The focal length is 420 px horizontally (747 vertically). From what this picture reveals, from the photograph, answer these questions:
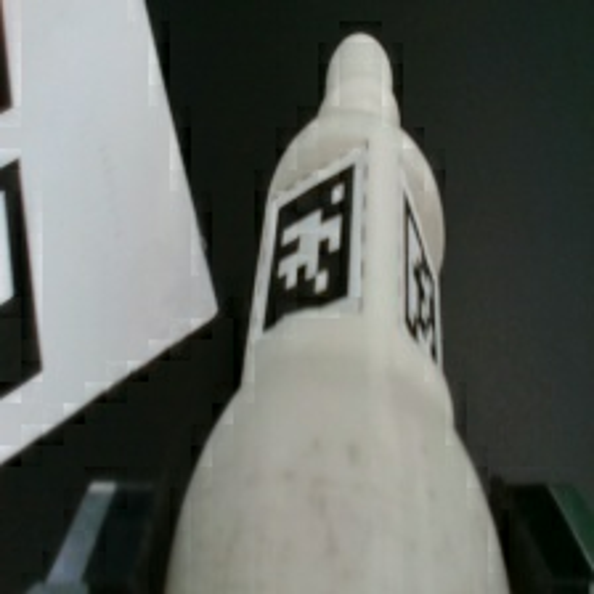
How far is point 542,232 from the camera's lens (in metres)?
0.141

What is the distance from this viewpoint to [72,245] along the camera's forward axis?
0.445ft

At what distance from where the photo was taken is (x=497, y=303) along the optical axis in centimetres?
13.4

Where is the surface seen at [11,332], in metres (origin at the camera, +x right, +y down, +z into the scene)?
(-0.088, 0.007, 0.127)

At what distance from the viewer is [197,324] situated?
0.130 meters

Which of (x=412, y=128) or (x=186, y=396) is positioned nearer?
(x=186, y=396)

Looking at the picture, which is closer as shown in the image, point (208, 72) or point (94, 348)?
point (94, 348)

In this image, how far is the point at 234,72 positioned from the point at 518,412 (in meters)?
0.116

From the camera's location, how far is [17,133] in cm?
14.7

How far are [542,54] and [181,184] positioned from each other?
138mm

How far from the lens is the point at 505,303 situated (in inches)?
5.26

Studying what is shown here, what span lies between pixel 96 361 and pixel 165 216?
34 mm

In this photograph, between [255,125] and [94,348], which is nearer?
[94,348]

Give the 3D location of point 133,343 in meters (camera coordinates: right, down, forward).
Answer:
(-0.051, 0.009, 0.128)

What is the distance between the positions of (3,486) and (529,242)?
0.540 ft

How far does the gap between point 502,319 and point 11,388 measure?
149 millimetres

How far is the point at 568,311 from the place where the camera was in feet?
0.437

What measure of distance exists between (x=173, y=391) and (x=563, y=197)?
13.4 centimetres

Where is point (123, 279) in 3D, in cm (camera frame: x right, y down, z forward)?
(-5.6, -0.2, 13.3)

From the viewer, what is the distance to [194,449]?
0.120 metres

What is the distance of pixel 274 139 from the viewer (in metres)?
0.149
